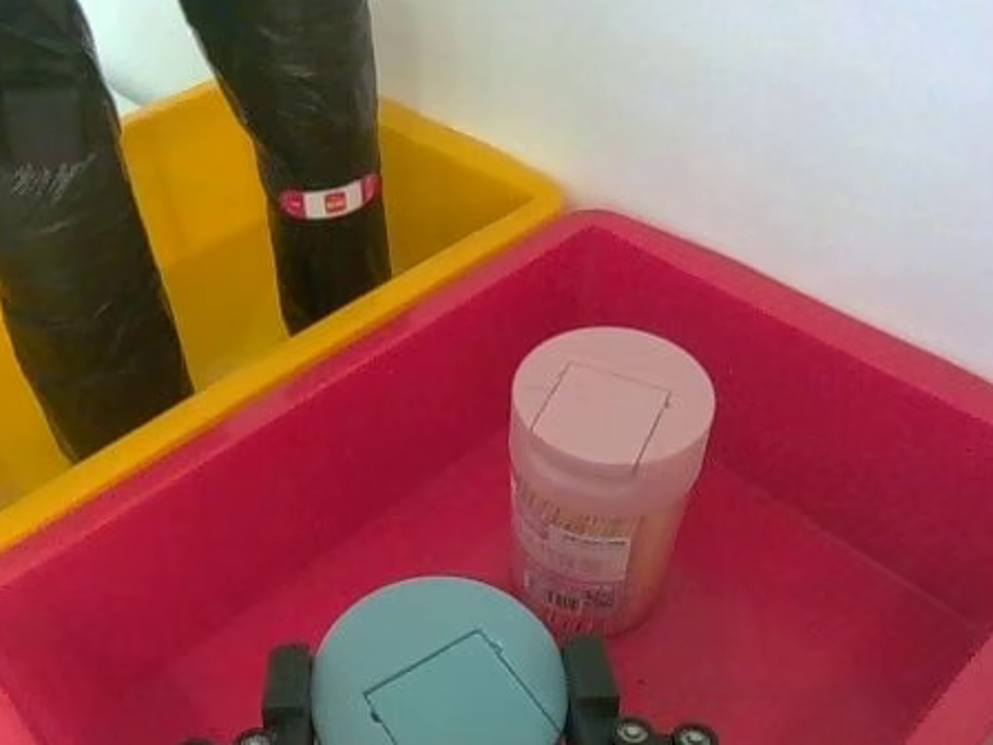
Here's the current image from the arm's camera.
the pink-lidded jar @ x=604, y=469 breadth - 46 millimetres
more distant of the blue-lidded jar @ x=434, y=690 / the bag - the bag
the pink-lidded jar @ x=604, y=469 distance to camera - 201 millimetres
approx. length of the pink-lidded jar @ x=604, y=469 - 88 millimetres
